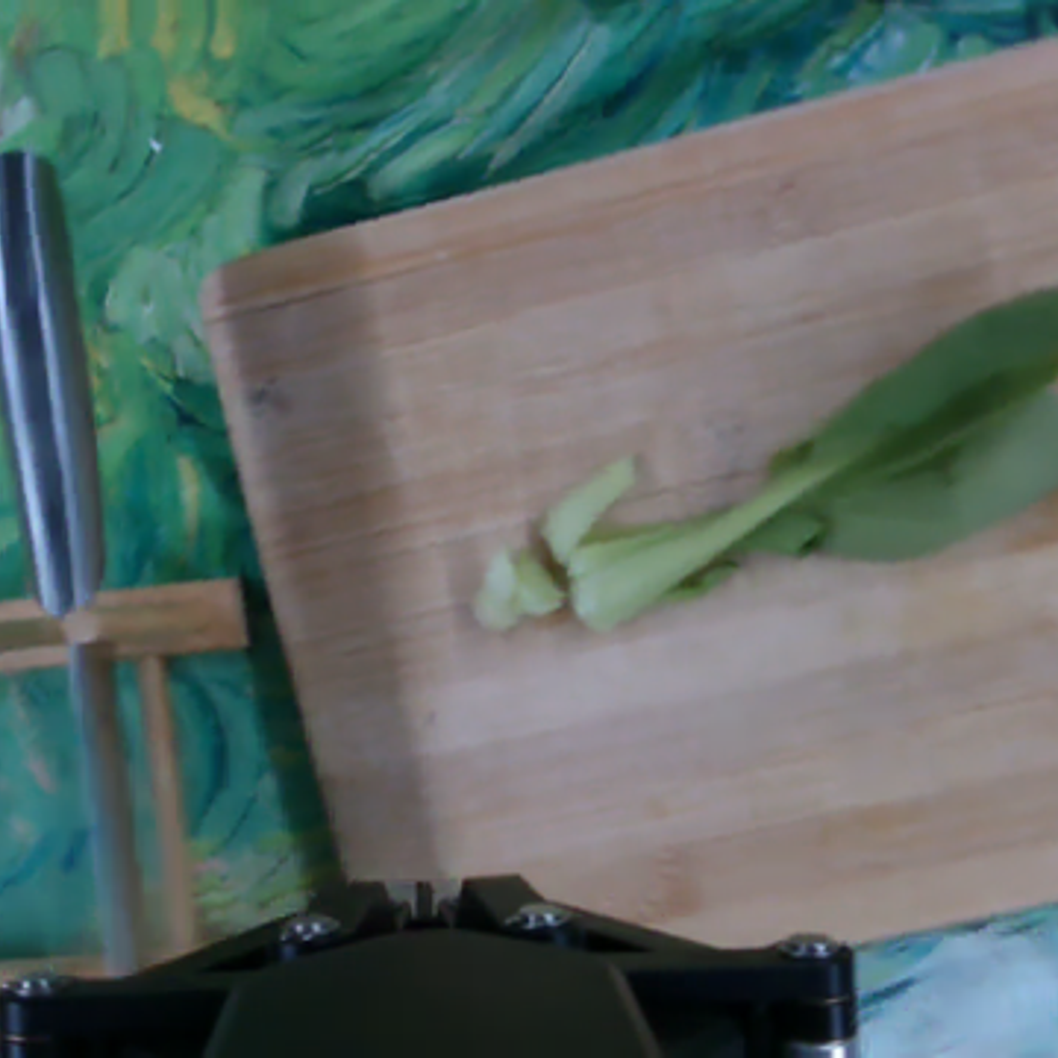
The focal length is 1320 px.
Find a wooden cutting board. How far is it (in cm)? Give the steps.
Location: (868, 750)
Endpoints: (776, 115), (946, 921)
Size in the image = √((946 − 776)² + (921 − 115)²) = 824 px
Physical size ≈ 23.6 cm
Distance from the camera = focal length × physical size / size in the image = 1320 × 23.6 / 824 = 37.8 cm
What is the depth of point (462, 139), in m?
0.404
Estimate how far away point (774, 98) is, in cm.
39.5
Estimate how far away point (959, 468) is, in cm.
36.3
